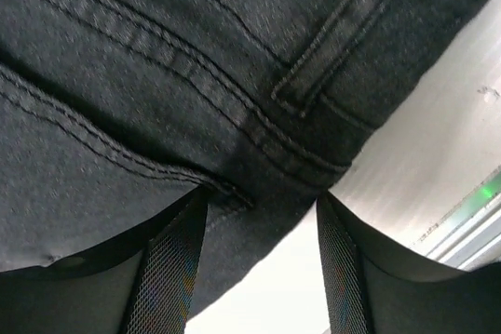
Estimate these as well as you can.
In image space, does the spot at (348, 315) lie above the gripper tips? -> no
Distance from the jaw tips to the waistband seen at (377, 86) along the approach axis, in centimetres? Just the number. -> 0.6
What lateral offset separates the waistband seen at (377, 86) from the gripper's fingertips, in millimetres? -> 37 to the right
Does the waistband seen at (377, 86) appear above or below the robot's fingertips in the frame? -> above
